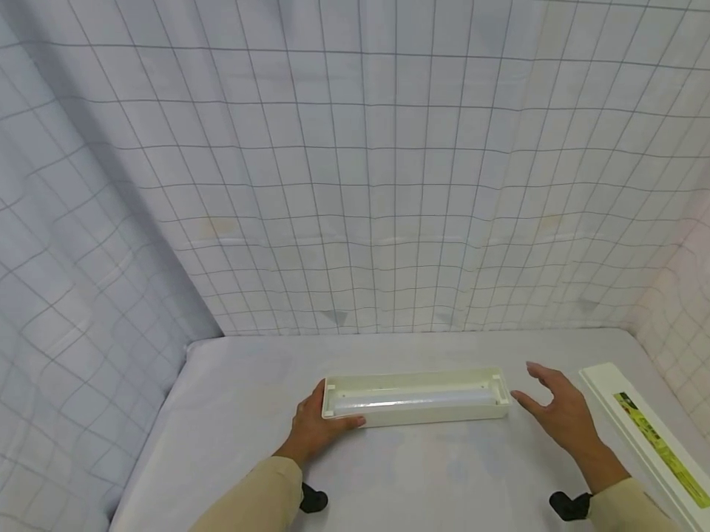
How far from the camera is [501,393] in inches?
25.85

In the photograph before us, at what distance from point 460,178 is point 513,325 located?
0.466m

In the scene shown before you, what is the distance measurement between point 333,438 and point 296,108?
0.564 metres

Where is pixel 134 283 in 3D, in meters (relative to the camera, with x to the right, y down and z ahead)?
(-0.357, 0.033, 0.652)

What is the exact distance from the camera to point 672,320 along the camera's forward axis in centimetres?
60.9

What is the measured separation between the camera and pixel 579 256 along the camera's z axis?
25.78 inches

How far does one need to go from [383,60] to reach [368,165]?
154 millimetres

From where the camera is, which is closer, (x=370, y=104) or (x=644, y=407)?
(x=370, y=104)

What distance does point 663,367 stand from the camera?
65.3 centimetres

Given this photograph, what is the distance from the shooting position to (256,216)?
616 millimetres

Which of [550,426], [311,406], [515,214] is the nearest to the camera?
[550,426]

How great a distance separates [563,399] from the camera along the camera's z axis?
47.7 cm

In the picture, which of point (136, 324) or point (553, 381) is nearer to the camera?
point (553, 381)

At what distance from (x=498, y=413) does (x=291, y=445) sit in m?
0.375

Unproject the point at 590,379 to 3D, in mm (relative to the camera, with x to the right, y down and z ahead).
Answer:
(477, 258, 656)

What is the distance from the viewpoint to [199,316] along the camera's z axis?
2.633 ft

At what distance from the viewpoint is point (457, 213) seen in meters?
0.589

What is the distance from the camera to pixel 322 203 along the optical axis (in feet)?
1.958

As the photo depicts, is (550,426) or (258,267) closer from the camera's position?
(550,426)

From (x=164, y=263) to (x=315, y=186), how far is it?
328mm

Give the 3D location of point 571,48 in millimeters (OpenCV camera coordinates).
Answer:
(274, -310, 414)

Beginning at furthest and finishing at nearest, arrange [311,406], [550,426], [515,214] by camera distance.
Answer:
[311,406] → [515,214] → [550,426]

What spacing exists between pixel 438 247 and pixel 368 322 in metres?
0.270
